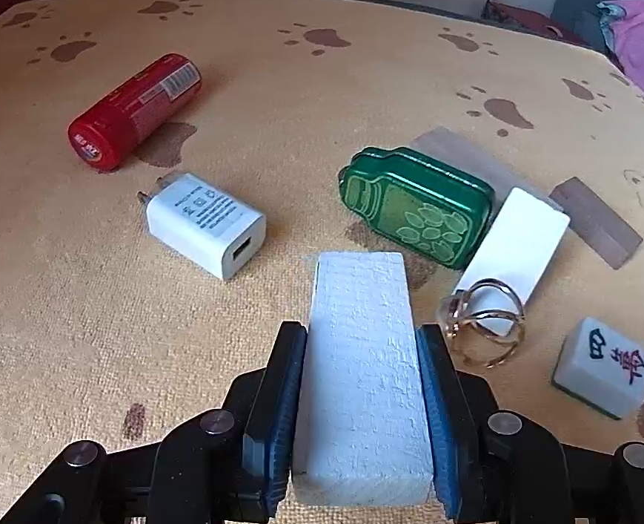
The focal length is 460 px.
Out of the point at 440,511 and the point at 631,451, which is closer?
the point at 631,451

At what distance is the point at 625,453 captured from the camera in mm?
66

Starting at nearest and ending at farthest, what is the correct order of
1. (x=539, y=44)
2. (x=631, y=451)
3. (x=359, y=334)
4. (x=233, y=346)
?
1. (x=631, y=451)
2. (x=359, y=334)
3. (x=233, y=346)
4. (x=539, y=44)

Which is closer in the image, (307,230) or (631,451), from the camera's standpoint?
(631,451)

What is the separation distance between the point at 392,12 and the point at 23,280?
44.3 cm

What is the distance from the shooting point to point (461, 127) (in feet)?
0.956

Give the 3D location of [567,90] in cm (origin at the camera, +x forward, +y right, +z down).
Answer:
(37.5, 23.7, -16.3)

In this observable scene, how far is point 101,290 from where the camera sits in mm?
174

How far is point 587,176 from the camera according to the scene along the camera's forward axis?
278mm

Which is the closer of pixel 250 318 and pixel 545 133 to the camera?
pixel 250 318

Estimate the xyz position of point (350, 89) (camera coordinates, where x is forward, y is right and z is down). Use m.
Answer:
(0.305, 0.019, -0.121)

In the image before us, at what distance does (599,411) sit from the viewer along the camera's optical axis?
0.528 feet

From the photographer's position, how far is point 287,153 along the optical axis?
0.248 meters

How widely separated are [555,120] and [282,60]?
225 millimetres

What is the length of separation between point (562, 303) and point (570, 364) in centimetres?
4.9

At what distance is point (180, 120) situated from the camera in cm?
25.7

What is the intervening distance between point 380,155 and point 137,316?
0.123 m

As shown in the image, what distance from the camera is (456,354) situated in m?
0.176

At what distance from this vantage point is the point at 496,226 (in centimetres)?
18.7

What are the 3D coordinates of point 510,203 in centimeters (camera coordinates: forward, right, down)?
(18.6, 8.2, -2.4)

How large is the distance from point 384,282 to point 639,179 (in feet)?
0.927

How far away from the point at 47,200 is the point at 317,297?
0.528ft

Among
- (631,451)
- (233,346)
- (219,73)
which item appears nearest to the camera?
(631,451)
